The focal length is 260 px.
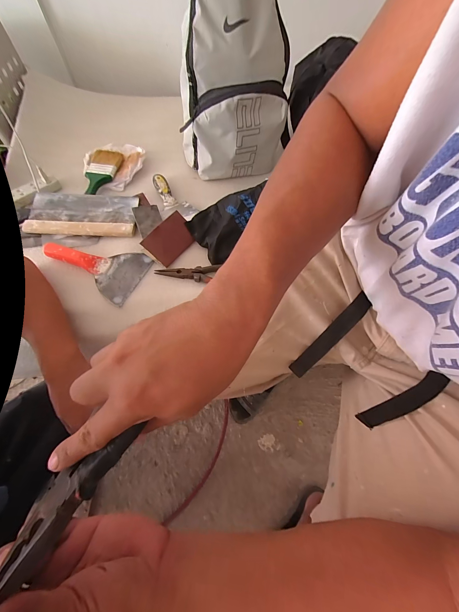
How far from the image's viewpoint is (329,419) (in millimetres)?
867

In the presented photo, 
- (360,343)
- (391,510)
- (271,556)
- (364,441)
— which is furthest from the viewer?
(360,343)

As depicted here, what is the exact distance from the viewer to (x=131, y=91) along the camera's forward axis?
3.642ft

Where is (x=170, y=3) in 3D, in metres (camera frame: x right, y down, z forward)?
(-0.174, -0.888, 0.752)

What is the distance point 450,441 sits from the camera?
0.27m

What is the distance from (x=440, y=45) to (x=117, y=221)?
0.61m

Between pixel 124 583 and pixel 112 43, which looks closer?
pixel 124 583

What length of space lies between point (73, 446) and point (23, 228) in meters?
0.61

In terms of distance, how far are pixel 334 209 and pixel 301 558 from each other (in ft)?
0.96

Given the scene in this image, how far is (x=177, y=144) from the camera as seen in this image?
2.588 ft

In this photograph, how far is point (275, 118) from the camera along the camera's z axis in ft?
1.92

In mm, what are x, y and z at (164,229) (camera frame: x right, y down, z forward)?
(-142, -166, 556)

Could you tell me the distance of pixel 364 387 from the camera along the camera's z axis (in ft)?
1.21

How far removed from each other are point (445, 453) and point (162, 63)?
1.39 m

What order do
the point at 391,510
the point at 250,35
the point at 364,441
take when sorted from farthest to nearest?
1. the point at 250,35
2. the point at 364,441
3. the point at 391,510

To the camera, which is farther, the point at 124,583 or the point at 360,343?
the point at 360,343

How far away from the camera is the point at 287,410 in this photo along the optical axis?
87.0cm

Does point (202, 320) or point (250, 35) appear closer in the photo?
point (202, 320)

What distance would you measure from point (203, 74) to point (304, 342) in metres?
0.54

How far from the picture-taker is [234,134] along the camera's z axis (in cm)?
57.8

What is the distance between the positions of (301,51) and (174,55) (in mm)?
519

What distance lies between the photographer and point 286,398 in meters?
0.88

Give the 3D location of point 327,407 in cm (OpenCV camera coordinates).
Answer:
(33.8, 34.9, 88.2)
